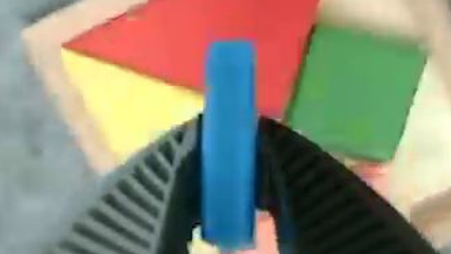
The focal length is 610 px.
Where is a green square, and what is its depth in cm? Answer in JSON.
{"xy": [357, 93], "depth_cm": 18.6}
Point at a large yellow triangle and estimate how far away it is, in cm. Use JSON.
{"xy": [124, 107], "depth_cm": 18.7}
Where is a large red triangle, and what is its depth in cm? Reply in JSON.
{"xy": [239, 3], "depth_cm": 17.4}
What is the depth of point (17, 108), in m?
0.197
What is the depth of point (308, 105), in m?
0.187
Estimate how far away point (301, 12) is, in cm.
17.4
